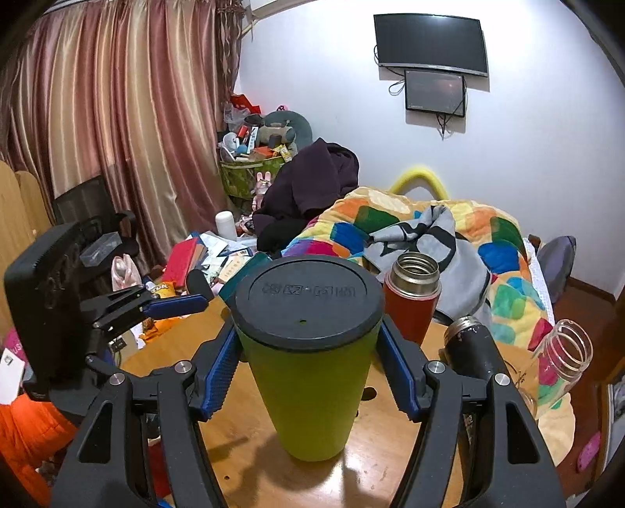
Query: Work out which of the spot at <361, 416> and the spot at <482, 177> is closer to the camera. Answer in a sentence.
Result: Of the spot at <361, 416> and the spot at <482, 177>, the camera is closer to the spot at <361, 416>.
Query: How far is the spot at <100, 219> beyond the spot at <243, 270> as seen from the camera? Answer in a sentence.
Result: Relative to the spot at <243, 270>, the spot at <100, 219> is further back by 815 millimeters.
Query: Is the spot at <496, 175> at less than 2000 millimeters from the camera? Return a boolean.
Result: true
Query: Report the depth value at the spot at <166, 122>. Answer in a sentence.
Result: From where the picture was taken, the spot at <166, 122> is about 1360 millimeters away.
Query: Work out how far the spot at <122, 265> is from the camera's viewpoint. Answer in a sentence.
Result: The spot at <122, 265> appears at a camera distance of 666 millimeters.
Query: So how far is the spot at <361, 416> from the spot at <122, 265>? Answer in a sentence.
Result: distance from the spot at <361, 416> to the spot at <122, 265> is roughly 849 millimeters
